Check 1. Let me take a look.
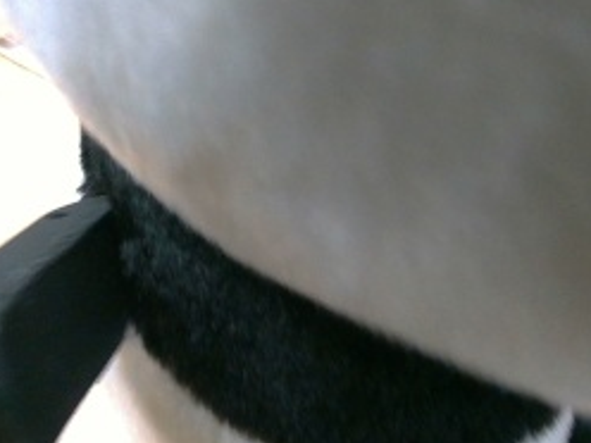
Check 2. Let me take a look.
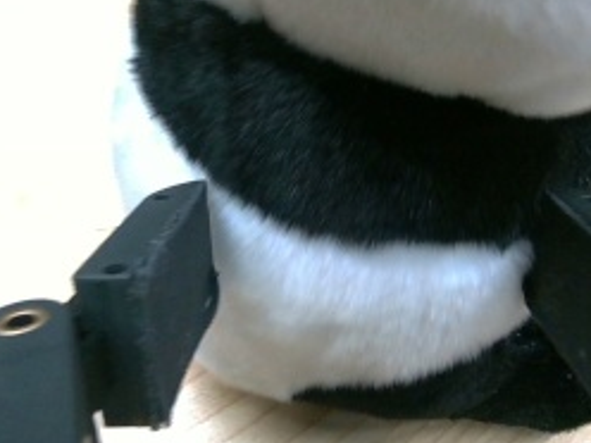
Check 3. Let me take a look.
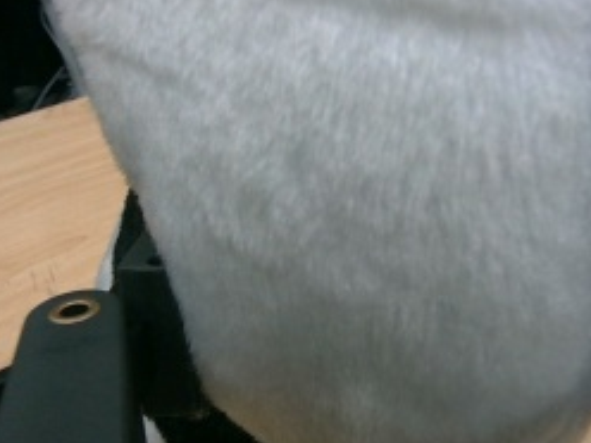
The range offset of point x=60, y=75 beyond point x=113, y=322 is 183.2 cm.
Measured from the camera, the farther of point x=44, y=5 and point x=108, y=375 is point x=44, y=5.
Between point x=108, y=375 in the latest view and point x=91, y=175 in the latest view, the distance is 31.4 cm.
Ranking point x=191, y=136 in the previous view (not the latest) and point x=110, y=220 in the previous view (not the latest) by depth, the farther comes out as point x=110, y=220 in the previous view (not the latest).
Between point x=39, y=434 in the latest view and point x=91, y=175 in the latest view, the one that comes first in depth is point x=39, y=434 in the latest view.
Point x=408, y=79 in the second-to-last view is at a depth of 9.3 cm.
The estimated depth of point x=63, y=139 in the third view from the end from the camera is 25.0 cm.
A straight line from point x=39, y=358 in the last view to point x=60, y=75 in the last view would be 207.4 cm long.
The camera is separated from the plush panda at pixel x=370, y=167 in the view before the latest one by 9.4 cm.
